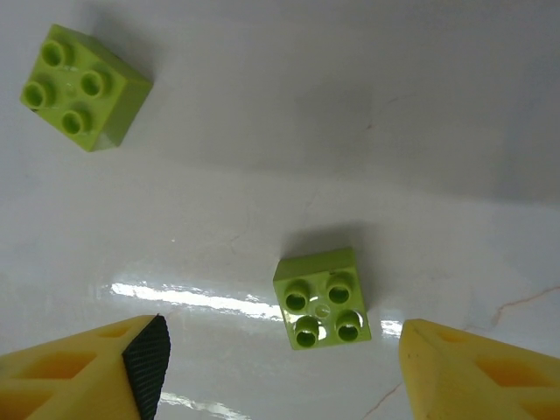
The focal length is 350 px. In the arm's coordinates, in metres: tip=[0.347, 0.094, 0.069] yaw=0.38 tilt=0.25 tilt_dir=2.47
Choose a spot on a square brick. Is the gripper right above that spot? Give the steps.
Square brick: pixel (322, 299)
Going straight down, the gripper lands at: (294, 277)
Gap right in the picture ≈ 0.011 m
Gap up in the picture ≈ -0.008 m
Picture right, in the arm's axes = (cos(yaw), sin(yaw)) = (cos(0.38), sin(0.38)) = (0.929, 0.371)
Picture up, in the arm's axes = (-sin(yaw), cos(yaw)) = (-0.371, 0.929)
Move = gap right × picture right + gap up × picture up = 0.011 × (0.929, 0.371) + (-0.008) × (-0.371, 0.929) = (0.013, -0.003) m
Target = tip + move = (0.347, 0.094) + (0.013, -0.003) = (0.360, 0.091) m
Length of the move = √(0.013² + (-0.003)²) = 0.013 m
Lined up (within 0.02 m)? 0.013 < 0.02, so yes
